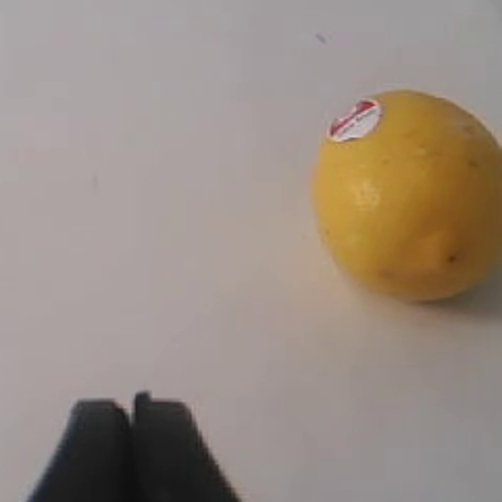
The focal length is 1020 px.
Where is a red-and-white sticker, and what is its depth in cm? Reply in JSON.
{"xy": [357, 123], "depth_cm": 28.6}
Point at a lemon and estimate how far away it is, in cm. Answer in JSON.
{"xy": [413, 180], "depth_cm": 26.8}
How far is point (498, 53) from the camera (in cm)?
39.4
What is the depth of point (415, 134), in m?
0.275
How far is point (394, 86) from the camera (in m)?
0.379
